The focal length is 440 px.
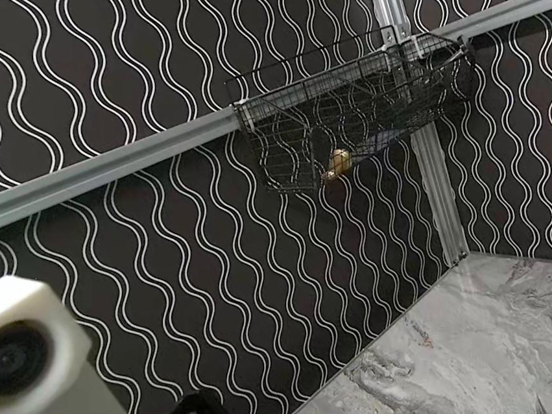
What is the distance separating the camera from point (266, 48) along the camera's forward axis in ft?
2.168

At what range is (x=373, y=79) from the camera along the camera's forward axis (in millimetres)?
752

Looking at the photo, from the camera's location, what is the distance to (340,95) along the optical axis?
72.2 centimetres

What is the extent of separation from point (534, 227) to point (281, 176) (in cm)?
45.9

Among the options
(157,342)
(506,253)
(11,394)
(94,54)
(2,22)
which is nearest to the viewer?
(11,394)

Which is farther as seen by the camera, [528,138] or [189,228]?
[528,138]

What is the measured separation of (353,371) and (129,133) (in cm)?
43.4

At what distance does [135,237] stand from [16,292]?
0.449 meters

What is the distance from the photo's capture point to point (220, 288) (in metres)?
0.633

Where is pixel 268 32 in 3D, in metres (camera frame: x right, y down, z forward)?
(-0.004, -0.242, 0.661)

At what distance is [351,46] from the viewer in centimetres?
74.0

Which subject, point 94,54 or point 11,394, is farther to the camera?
point 94,54

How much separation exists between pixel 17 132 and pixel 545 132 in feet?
2.321

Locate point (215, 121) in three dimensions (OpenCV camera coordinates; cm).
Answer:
(-7.3, -10.6, 59.9)

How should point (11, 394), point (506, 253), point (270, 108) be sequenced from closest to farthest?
1. point (11, 394)
2. point (270, 108)
3. point (506, 253)

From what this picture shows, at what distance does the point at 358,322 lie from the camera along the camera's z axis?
29.86 inches

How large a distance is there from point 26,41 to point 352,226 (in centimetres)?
49.5

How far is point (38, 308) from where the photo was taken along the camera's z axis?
5.55 inches

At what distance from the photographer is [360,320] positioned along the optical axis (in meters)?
0.763

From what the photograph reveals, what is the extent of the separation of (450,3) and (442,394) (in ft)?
1.881

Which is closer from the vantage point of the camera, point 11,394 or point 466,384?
point 11,394

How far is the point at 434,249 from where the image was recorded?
85.8 cm

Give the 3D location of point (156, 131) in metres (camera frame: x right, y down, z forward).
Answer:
(-0.142, -0.089, 0.588)
